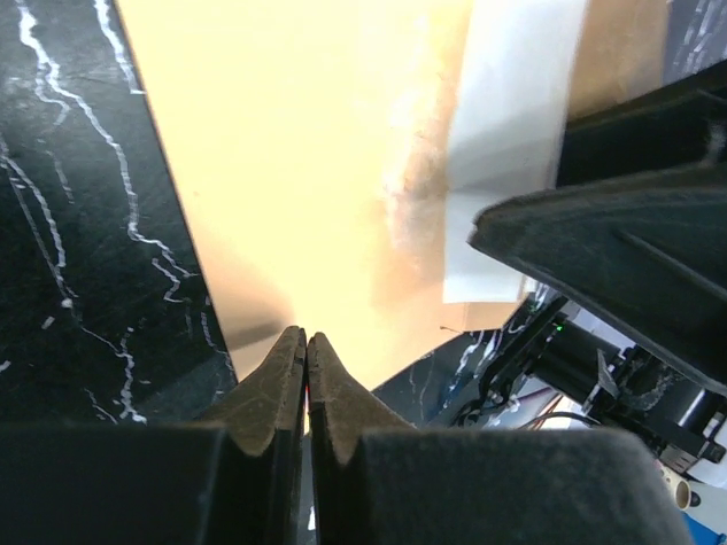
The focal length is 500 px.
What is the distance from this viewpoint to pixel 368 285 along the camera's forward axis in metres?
0.184

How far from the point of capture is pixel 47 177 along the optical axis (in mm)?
84

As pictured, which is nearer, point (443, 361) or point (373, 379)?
point (373, 379)

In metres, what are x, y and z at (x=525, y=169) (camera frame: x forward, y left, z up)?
(0.171, -0.053, 0.034)

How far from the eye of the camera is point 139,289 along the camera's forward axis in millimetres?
111

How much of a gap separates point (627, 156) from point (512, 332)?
10.34 inches

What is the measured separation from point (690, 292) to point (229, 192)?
12.5 cm

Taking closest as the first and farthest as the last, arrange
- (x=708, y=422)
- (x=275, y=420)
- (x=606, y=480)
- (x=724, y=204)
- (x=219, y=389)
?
(x=606, y=480) < (x=275, y=420) < (x=724, y=204) < (x=219, y=389) < (x=708, y=422)

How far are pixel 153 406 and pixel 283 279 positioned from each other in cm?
5.2

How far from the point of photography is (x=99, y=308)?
10.5 cm

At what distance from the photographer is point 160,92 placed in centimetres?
9.3

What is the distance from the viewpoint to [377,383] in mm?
240

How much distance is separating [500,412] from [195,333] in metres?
0.404

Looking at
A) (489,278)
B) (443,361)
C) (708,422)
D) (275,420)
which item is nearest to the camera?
(275,420)

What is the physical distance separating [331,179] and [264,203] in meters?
0.023

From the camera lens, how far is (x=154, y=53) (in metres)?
0.088

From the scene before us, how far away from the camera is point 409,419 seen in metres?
0.320

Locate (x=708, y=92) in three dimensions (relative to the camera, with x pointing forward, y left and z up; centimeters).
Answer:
(15.1, -9.7, 5.1)

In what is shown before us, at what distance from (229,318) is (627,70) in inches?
5.96

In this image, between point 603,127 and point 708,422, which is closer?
point 603,127

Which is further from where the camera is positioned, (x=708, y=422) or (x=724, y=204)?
(x=708, y=422)

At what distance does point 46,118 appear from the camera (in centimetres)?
8.0

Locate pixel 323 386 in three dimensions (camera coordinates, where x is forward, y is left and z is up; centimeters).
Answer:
(9.7, 0.8, -2.2)
